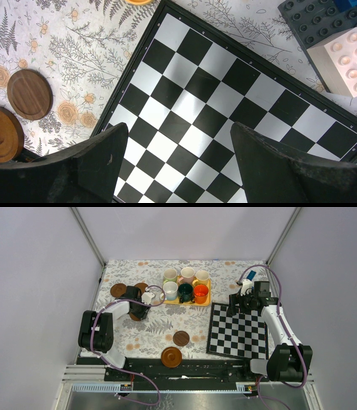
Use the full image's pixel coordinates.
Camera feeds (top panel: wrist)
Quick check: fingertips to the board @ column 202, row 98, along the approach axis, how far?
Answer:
Close to 3.2 in.
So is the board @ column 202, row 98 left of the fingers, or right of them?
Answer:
My answer: right.
